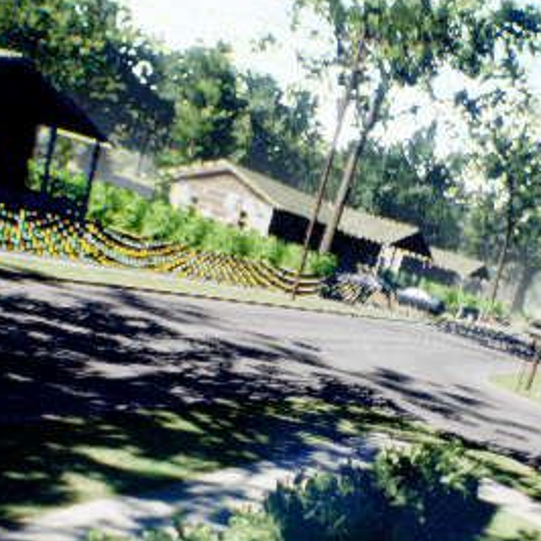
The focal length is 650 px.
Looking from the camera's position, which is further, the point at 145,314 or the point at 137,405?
the point at 145,314

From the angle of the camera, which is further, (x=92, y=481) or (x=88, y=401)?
(x=88, y=401)

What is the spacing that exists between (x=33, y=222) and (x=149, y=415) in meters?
14.7

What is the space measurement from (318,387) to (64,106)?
2544 cm

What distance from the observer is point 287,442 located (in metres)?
9.63

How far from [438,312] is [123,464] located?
46548 millimetres

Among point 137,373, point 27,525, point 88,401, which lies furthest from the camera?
point 137,373

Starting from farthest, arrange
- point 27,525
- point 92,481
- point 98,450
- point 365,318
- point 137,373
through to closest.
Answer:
point 365,318 → point 137,373 → point 98,450 → point 92,481 → point 27,525

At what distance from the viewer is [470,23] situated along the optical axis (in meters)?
38.9

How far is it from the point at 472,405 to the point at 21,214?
14.7 m

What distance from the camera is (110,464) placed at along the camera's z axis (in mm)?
7384

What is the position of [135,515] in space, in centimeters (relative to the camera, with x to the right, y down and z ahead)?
(-129, 238, 630)

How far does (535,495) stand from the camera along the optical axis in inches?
390

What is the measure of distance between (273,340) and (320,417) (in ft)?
24.7

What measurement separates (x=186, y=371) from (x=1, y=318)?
3.46 meters

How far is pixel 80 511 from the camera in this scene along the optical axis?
6.17m

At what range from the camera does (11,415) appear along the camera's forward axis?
28.0 ft

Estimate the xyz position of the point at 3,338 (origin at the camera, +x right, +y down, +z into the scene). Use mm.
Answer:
(-4362, 1270, 11950)

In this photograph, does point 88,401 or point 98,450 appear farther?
point 88,401

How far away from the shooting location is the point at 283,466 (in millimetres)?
8556

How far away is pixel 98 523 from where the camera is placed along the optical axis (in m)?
6.00

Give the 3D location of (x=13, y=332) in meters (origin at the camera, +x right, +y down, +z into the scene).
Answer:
(-4.40, 1.22, 12.52)

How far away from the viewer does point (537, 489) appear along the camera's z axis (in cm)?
1028
